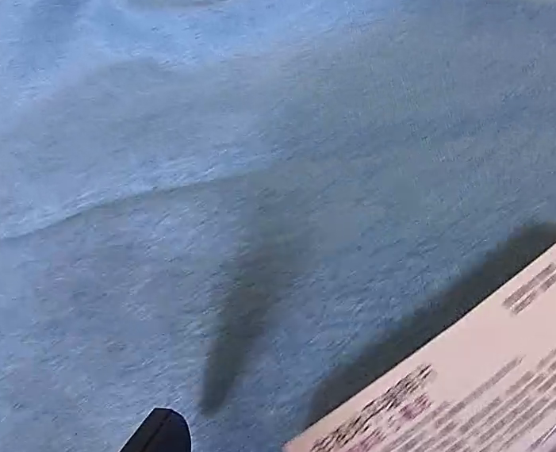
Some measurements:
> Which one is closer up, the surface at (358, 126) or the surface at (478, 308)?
The surface at (478, 308).
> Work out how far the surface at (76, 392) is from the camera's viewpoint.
0.139 meters.
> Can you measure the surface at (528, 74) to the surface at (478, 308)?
0.131 meters.
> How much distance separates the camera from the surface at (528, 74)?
0.183 meters.
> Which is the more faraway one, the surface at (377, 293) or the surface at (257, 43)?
The surface at (257, 43).
